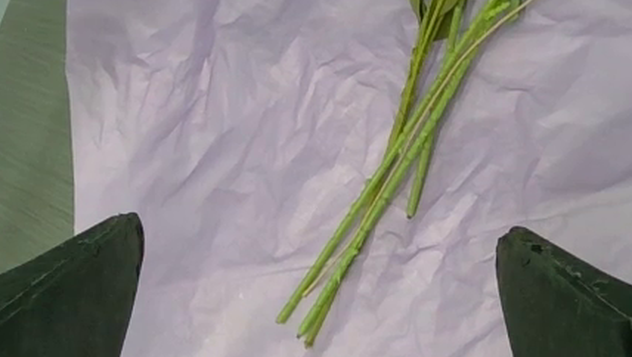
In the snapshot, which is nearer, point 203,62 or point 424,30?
point 424,30

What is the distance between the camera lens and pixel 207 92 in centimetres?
48.6

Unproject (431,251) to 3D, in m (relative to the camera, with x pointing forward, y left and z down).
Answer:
(0.353, -0.064, 0.040)

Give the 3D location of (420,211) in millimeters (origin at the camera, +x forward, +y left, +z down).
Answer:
(364, -59, 19)

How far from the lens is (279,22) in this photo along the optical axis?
451 mm

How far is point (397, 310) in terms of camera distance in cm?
35.8

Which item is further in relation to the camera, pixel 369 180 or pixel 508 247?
pixel 369 180

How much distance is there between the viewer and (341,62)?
0.418m

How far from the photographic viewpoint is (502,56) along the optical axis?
1.160 ft

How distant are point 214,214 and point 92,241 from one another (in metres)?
0.336

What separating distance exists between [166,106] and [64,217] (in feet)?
0.479

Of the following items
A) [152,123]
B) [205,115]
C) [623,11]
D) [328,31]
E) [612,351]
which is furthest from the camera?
[152,123]

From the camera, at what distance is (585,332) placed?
97 mm

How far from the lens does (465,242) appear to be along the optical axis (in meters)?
0.341

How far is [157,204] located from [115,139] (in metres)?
0.076

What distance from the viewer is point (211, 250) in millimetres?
452

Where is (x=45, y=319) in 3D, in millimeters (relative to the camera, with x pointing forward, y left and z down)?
(100, 42, 22)

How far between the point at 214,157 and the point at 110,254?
1.144 feet

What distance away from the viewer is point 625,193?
29.3cm

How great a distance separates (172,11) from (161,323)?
25.4 cm

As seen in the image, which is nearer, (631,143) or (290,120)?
(631,143)

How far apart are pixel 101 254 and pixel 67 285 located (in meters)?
0.016

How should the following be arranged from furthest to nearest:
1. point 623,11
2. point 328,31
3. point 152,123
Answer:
1. point 152,123
2. point 328,31
3. point 623,11
